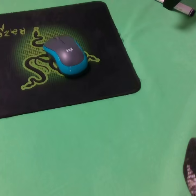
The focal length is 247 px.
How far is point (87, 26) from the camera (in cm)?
50.5
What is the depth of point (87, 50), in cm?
47.0
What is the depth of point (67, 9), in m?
0.532
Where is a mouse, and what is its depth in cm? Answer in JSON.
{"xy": [66, 55], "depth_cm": 41.6}
